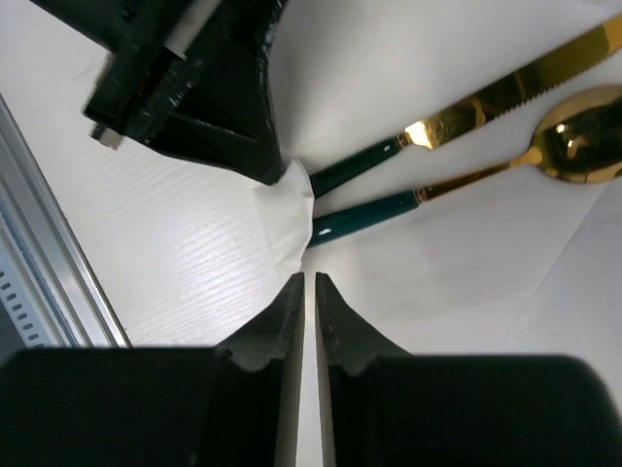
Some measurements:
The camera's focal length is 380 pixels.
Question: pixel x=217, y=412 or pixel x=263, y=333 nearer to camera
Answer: pixel x=217, y=412

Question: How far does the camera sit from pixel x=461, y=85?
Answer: about 182 mm

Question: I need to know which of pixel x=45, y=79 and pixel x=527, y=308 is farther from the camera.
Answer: pixel x=45, y=79

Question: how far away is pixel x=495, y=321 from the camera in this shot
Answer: about 205 mm

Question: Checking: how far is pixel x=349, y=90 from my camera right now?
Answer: about 202 mm

